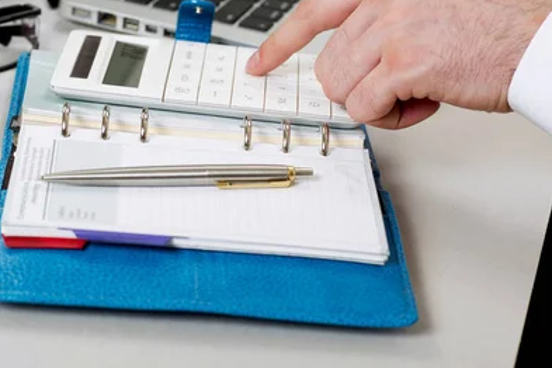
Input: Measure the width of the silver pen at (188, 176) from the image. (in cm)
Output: 0.9 centimeters
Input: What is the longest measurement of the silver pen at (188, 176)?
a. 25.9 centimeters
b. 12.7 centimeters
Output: b
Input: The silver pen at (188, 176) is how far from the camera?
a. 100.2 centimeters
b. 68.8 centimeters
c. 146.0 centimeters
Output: b
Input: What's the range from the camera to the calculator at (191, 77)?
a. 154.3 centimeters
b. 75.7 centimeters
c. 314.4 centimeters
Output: b
